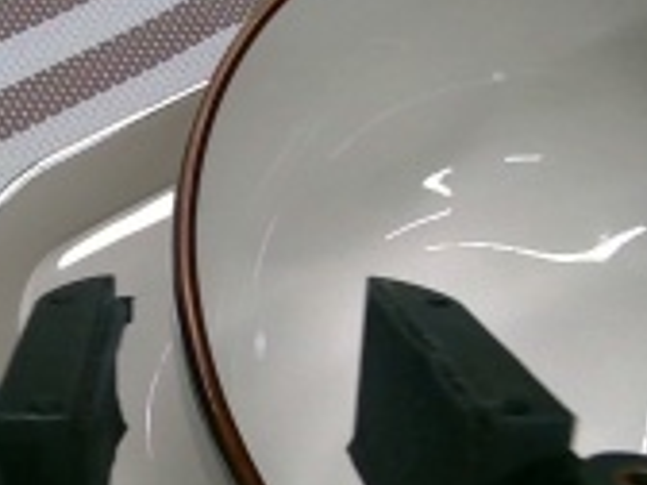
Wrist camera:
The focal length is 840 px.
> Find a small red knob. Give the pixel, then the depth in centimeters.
No small red knob in view.
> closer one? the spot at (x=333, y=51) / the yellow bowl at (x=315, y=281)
Not in the image.
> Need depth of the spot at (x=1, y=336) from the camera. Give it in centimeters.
14.2 cm.
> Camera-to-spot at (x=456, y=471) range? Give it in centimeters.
7.7 cm.
